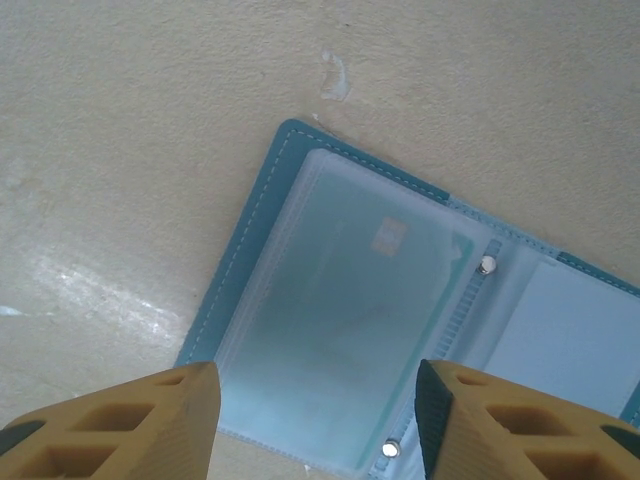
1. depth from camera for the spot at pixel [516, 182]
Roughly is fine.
approximately 0.13 meters
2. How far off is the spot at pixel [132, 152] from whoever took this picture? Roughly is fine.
approximately 0.12 meters
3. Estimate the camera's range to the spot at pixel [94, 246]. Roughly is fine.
approximately 0.13 meters
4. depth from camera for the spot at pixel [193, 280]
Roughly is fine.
approximately 0.13 meters
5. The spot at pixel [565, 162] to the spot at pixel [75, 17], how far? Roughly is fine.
approximately 0.16 meters
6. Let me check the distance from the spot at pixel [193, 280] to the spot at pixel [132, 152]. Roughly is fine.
approximately 0.04 meters
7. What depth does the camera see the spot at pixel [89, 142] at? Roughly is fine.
approximately 0.12 meters
